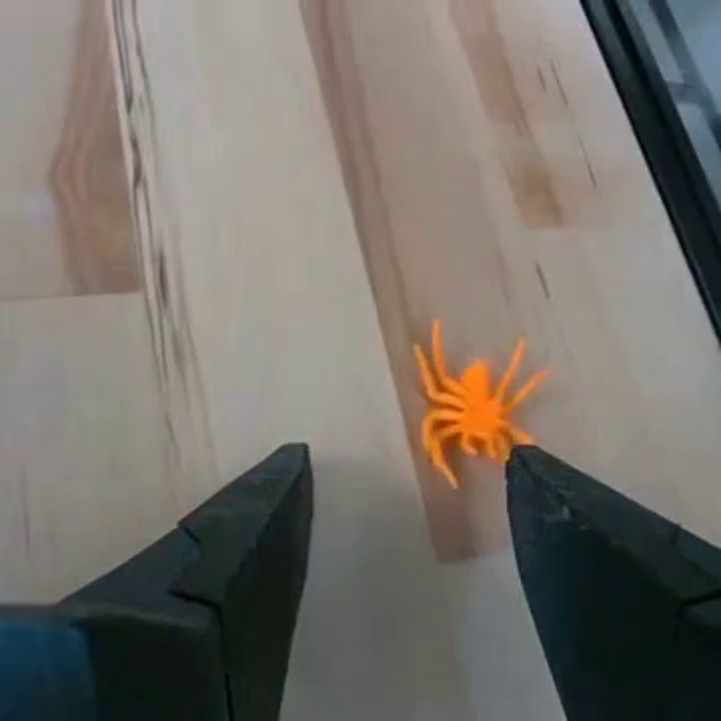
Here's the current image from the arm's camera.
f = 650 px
Question: Estimate how much forward motion is left before the fingertips draw level with the orange spider near (473, 409).
Answer: approx. 22 millimeters

Question: Robot, how far up or down in your own frame do you need to shift to line up with the orange spider near (473, 409)?
Answer: up 3 millimeters

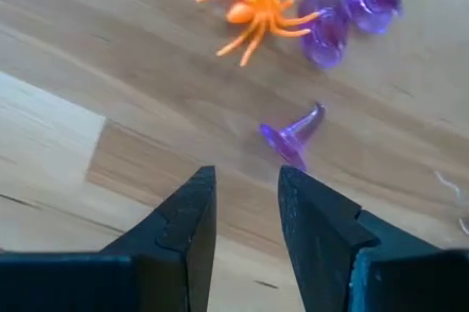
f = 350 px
Question: Estimate how much forward motion is left before the fingertips draw level with the orange spider near (257, 3).
Answer: approx. 11 millimeters

Question: Robot, how far up or down in your own frame do you need to shift to line up with the purple cone near (291, 137)?
Answer: up 6 millimeters

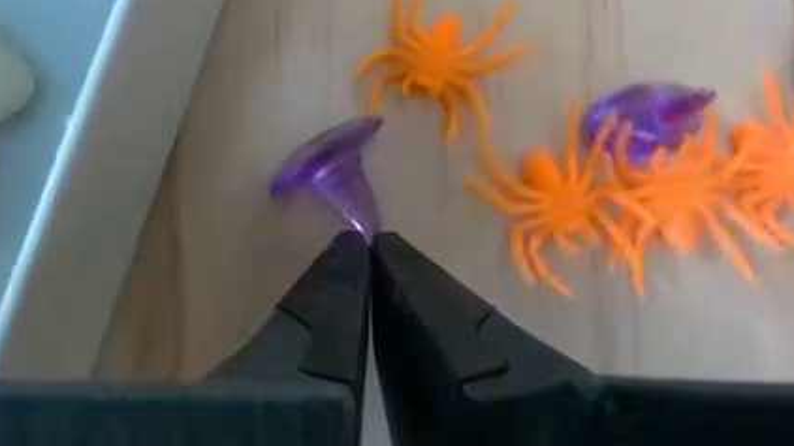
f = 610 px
Question: Estimate how much forward motion is left before the fingertips draw level with the small purple trinket.
Answer: approx. 9 millimeters

Question: Robot, how far up or down in your own frame do you need to shift to line up with the grey plastic tray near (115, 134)?
Answer: up 33 millimeters

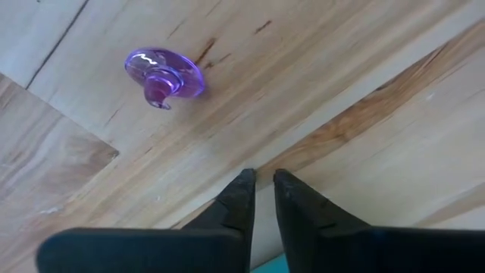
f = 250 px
Question: Robot, how far up or down in your own frame do you need to shift to line up with the purple trinket?
Answer: up 48 millimeters

